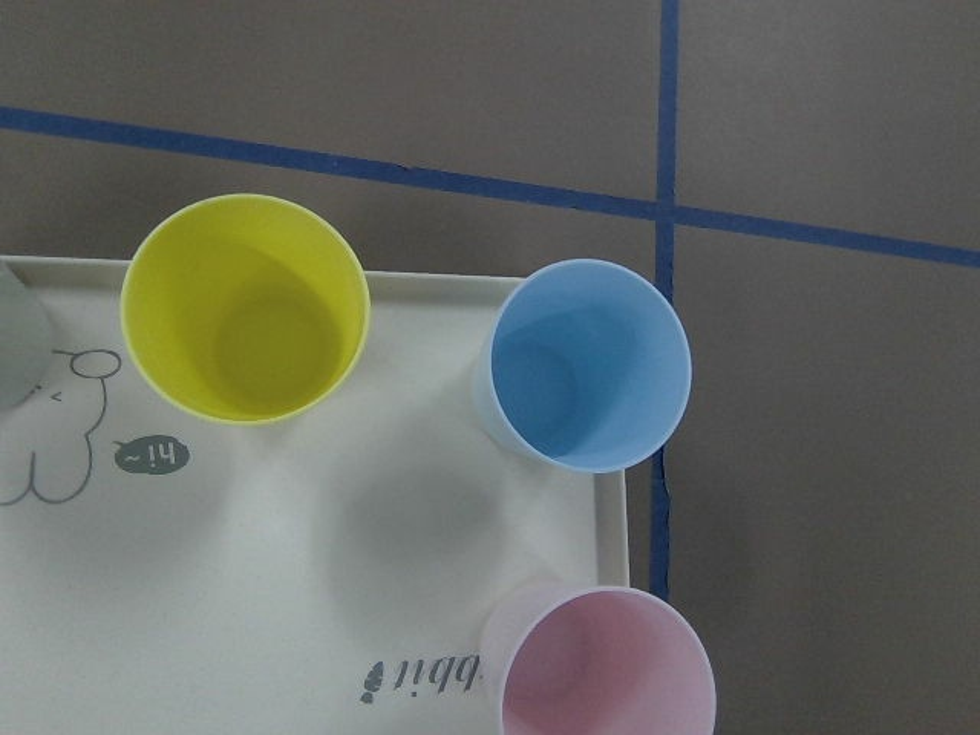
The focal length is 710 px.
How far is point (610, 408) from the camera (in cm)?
30.3
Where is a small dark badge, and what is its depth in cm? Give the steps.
Location: (152, 455)
Edge pixels: (115, 455), (190, 455)
Size in the image = 190 - 115 = 75 px
Actual size ≈ 2.9 cm
Distance from the camera = focal length * actual size / size in the image = 710 * 2.9 / 75 = 27.5 cm
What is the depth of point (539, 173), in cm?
35.1
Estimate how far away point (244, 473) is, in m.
0.300
